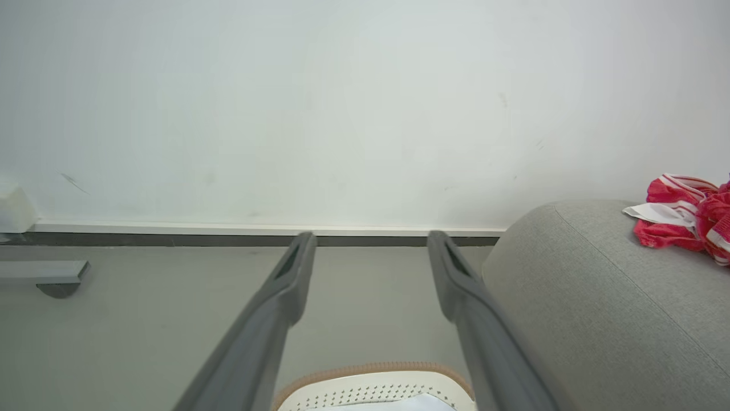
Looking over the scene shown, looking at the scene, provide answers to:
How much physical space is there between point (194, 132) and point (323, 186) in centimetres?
28.5

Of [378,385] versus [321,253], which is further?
[321,253]

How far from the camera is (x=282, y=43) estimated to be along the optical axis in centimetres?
47.7

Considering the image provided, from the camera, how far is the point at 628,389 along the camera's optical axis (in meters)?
0.35

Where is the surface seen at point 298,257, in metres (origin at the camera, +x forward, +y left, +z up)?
(0.092, 0.022, -0.013)

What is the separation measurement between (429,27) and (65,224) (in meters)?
0.87

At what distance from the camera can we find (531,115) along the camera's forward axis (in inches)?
25.74

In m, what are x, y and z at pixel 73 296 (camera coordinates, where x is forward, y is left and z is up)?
(0.539, 0.596, -0.161)

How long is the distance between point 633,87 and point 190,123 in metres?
1.02

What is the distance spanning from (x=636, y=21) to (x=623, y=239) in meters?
0.50

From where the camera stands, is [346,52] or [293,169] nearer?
[346,52]

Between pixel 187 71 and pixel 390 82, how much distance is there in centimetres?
36.9

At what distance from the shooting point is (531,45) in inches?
21.86

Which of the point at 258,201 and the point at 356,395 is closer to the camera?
the point at 356,395

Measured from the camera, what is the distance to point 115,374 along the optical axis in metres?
0.45

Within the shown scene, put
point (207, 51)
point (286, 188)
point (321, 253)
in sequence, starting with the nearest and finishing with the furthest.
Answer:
1. point (207, 51)
2. point (286, 188)
3. point (321, 253)

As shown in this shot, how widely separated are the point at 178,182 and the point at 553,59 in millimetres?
853

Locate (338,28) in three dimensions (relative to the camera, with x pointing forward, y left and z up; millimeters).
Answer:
(480, 47, 332)

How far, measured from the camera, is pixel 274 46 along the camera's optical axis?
1.568ft

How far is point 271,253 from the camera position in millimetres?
730

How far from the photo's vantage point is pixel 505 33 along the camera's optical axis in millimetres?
533

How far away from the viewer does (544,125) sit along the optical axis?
0.68m

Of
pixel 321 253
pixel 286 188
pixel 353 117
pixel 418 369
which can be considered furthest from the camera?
pixel 321 253
